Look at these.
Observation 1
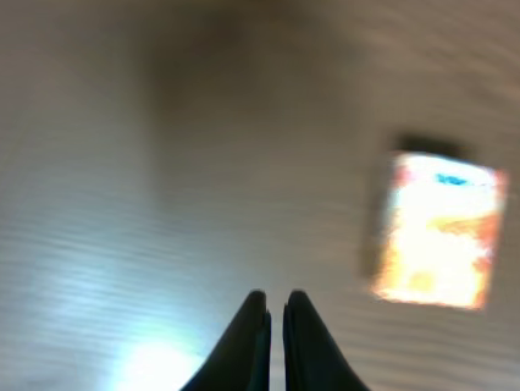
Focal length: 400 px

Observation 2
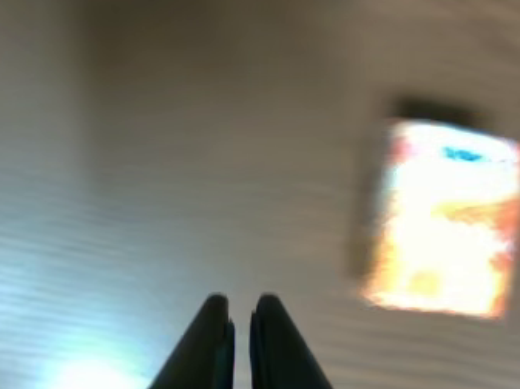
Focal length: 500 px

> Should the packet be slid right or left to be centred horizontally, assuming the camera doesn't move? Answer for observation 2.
left
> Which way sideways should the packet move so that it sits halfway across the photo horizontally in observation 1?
left
